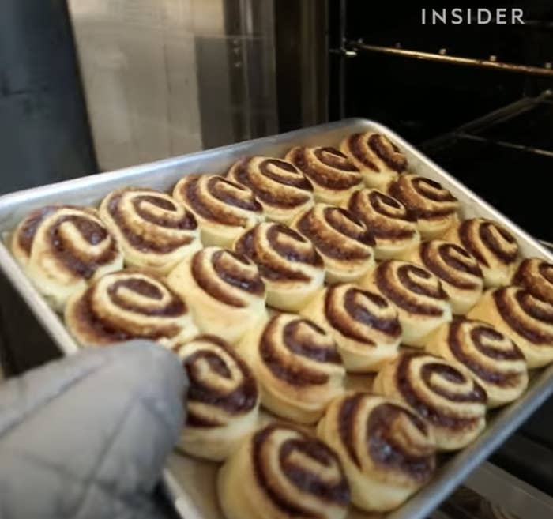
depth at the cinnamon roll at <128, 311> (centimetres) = 62.2
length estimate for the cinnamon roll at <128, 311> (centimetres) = 8.0
